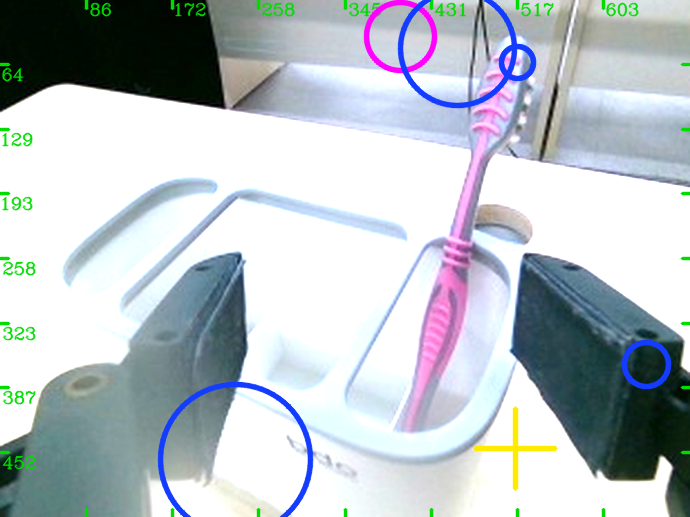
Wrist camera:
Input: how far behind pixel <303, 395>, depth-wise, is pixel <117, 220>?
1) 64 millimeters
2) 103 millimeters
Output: 1) 64 millimeters
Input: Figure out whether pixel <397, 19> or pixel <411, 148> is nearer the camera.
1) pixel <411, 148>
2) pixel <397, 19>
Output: 1) pixel <411, 148>
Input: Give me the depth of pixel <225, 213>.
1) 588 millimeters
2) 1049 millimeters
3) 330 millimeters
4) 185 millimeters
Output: 4) 185 millimeters
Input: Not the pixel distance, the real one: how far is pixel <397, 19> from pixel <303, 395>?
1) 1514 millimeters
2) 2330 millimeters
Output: 1) 1514 millimeters
